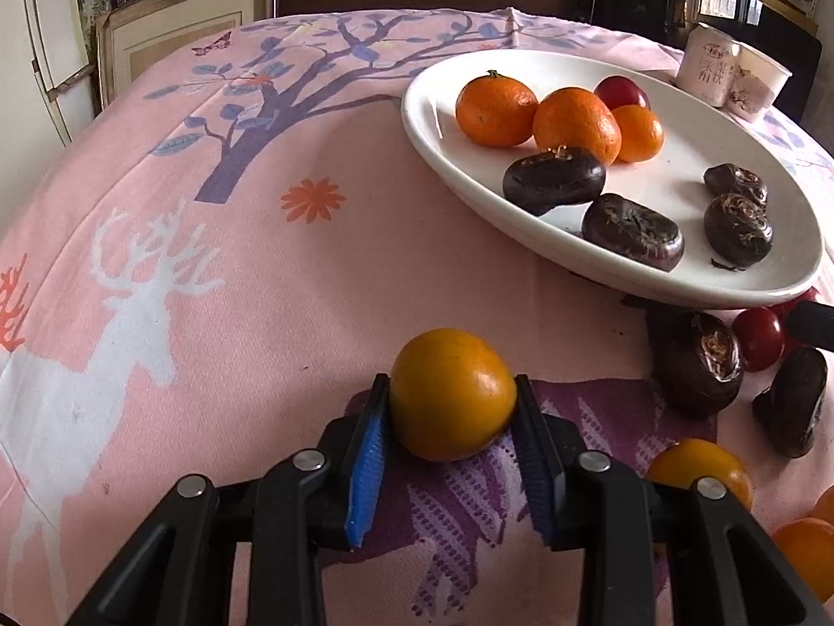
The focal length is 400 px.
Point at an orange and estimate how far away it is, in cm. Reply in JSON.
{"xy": [454, 390], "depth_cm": 9.6}
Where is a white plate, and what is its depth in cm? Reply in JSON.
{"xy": [704, 138], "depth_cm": 24.4}
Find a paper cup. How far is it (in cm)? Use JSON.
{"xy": [757, 82], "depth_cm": 29.6}
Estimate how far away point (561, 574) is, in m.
0.093
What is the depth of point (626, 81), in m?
0.214
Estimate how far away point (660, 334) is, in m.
0.139
